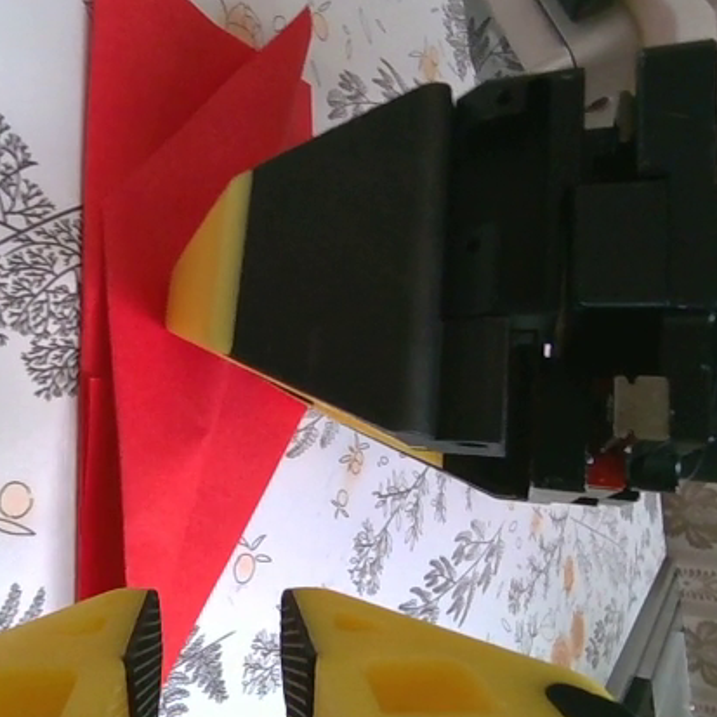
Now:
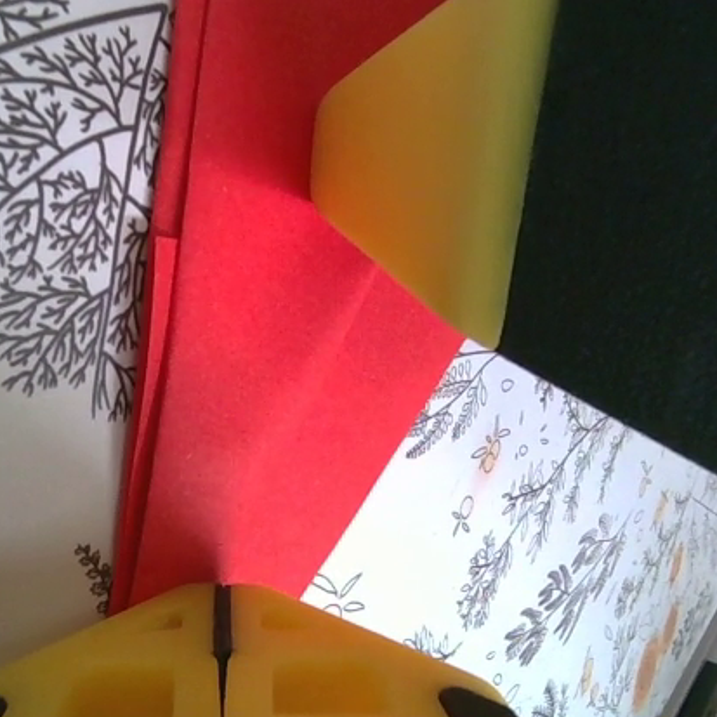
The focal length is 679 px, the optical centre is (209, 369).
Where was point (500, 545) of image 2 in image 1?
[379, 531]
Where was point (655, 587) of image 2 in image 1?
[549, 592]
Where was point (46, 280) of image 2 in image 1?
[55, 341]
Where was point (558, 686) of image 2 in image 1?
hidden
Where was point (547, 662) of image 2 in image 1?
hidden
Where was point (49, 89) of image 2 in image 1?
[50, 248]
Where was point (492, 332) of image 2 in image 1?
moved
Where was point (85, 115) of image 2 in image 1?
[68, 259]
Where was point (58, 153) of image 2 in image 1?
[56, 278]
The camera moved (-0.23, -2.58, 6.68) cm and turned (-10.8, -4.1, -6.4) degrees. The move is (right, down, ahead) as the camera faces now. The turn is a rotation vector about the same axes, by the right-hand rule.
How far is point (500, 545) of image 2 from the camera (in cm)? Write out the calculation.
Match in image 1: (379, 531)
Lens distortion: small
Without the rotation = (379, 531) rotated by (10.8, 4.1, 6.4) degrees = (414, 422)
Shift in y = 422 - 545 = -123 px
Pixels from centre = 422 - 369 = 53 px
Depth = (focal length * move down - pixels from centre * move ahead) / shift = (679 * (-2.58) - 53 * 6.68) / (-123) = (-1751.82 - 354.04) / (-123) = -2105.86 / (-123) = 17.1 cm
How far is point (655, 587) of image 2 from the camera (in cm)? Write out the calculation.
Match in image 1: (549, 592)
Lens distortion: small
Without the rotation = (549, 592) rotated by (10.8, 4.1, 6.4) degrees = (574, 501)
Shift in y = 501 - 587 = -86 px
Pixels from centre = 501 - 369 = 132 px
Depth = (focal length * move down - pixels from centre * move ahead) / shift = (679 * (-2.58) - 132 * 6.68) / (-86) = (-1751.82 - 881.76) / (-86) = -2633.58 / (-86) = 30.6 cm
